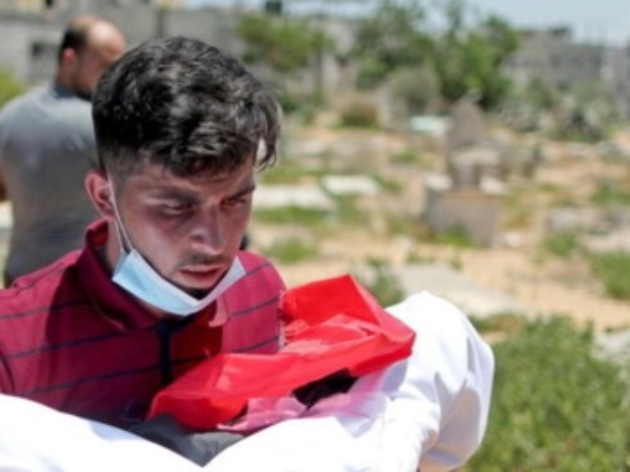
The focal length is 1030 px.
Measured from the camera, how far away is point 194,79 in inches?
55.5

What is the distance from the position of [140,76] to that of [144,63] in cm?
2

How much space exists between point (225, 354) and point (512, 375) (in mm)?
5008

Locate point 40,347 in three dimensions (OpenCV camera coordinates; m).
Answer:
(-0.39, 0.16, 1.42)

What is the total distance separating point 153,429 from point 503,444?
4262 mm

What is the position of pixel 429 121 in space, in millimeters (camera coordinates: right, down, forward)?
(3730, -3776, 34983)

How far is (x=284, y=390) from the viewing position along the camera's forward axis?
1.41 m

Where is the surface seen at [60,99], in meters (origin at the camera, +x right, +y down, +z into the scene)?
(-0.94, -0.51, 3.75)

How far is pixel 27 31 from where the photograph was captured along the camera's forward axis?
41606 millimetres

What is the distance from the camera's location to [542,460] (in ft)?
17.1

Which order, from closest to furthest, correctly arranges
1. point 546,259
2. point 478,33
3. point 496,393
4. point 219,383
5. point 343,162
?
point 219,383
point 496,393
point 546,259
point 343,162
point 478,33

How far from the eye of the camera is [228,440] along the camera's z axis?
135 centimetres

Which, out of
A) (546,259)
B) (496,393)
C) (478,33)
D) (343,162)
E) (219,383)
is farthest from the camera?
(478,33)

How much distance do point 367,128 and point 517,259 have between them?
73.7ft

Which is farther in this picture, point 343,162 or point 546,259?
point 343,162

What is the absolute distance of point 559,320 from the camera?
772 centimetres

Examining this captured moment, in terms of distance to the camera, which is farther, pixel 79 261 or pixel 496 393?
pixel 496 393

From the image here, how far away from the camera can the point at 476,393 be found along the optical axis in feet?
5.87

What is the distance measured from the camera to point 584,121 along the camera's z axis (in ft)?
99.8

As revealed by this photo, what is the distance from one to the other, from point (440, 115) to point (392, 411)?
3981cm

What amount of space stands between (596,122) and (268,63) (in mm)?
23032

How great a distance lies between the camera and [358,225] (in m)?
13.9

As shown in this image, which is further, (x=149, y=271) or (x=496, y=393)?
(x=496, y=393)
